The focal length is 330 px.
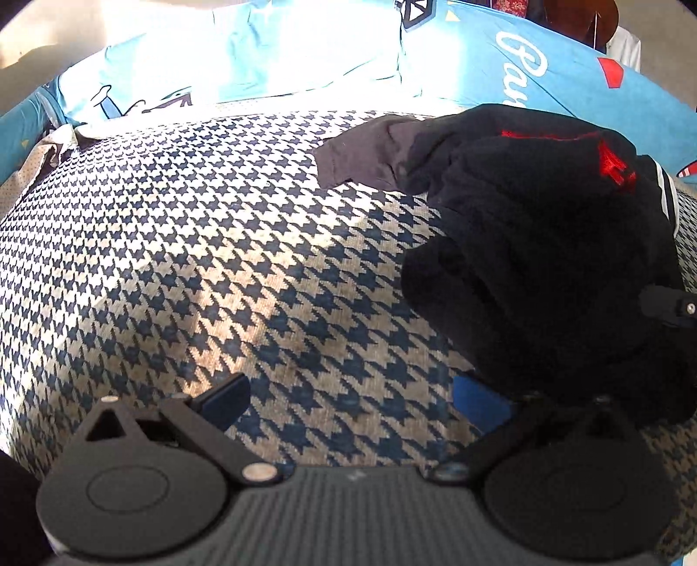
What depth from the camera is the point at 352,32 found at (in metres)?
0.332

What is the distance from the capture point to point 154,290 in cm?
21.5

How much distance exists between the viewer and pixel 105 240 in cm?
25.0

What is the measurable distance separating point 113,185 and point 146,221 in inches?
5.02

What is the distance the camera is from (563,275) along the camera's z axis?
18.2 cm

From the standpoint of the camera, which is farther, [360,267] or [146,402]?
[360,267]

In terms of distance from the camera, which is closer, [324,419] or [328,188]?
[324,419]

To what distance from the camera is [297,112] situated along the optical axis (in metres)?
0.376

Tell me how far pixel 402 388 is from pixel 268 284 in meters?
0.115

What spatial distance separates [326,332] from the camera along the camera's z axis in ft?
0.652

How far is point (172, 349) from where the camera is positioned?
18.7 cm

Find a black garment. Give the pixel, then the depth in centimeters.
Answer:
(544,270), 18.5 centimeters

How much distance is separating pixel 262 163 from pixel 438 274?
22.2 centimetres

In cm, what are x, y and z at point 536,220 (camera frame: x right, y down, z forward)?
(12.2, -5.4, 19.0)

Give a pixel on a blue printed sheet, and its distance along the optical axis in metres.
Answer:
(544,73), 0.328 metres

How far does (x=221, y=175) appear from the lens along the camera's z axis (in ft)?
0.980

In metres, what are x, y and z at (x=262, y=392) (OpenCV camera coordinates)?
(-0.052, 0.052, 0.173)

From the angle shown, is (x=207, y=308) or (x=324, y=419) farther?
(x=207, y=308)

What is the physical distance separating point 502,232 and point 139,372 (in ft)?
0.845

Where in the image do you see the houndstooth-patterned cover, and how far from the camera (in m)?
[218,261], 0.233 m
